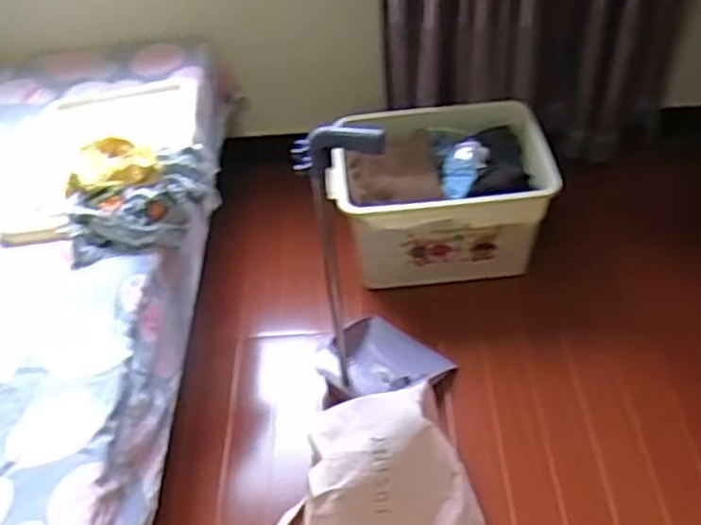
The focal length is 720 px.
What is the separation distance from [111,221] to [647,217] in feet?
4.205

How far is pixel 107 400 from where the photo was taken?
1091 millimetres

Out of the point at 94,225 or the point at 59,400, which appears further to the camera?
the point at 94,225

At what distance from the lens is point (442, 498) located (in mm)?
1291

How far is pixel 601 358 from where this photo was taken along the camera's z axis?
1506 mm

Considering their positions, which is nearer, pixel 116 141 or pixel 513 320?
pixel 116 141

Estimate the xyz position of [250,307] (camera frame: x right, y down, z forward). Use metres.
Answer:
(-0.237, 0.107, 1.713)

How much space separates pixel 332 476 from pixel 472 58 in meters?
0.948

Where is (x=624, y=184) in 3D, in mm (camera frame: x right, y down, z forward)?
(689, -196, 1808)

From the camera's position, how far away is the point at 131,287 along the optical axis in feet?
4.074

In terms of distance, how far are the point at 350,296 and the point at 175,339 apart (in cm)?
43.7

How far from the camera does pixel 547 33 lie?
1.679 m

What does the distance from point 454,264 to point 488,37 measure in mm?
504

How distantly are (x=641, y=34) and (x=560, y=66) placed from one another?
0.610ft

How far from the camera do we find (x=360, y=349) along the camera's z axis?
1.585 m

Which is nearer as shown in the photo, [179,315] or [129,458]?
[129,458]

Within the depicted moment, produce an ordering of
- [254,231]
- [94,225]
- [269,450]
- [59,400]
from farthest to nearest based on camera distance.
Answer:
[254,231] > [269,450] > [94,225] > [59,400]

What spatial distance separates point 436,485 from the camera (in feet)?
4.241

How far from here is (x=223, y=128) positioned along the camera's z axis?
1.758m

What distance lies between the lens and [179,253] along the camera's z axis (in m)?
1.383

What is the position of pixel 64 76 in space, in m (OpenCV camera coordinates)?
(-0.655, -0.425, 1.649)

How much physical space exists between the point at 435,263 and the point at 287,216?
0.386 metres

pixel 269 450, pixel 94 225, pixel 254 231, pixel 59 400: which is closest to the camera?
pixel 59 400
